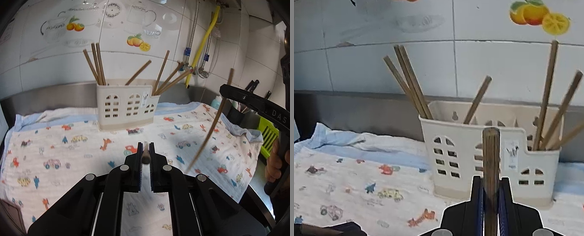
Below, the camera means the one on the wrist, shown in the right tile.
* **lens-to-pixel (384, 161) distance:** 53.2 cm
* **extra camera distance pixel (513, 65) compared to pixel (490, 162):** 33.0 cm
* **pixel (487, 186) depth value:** 11.2 cm
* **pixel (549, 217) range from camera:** 34.7 cm
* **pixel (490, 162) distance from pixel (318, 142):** 60.6 cm
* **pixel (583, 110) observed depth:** 40.4 cm
